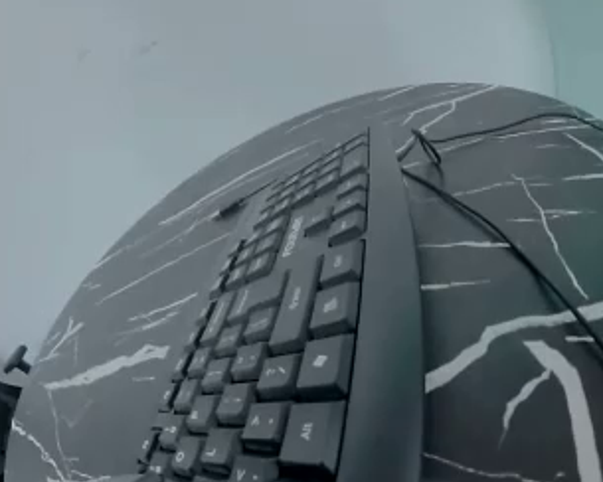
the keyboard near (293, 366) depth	0.104 m
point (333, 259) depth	0.135 m
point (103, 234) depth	0.748 m
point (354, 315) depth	0.111 m
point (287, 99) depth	0.658 m
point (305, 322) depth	0.117 m
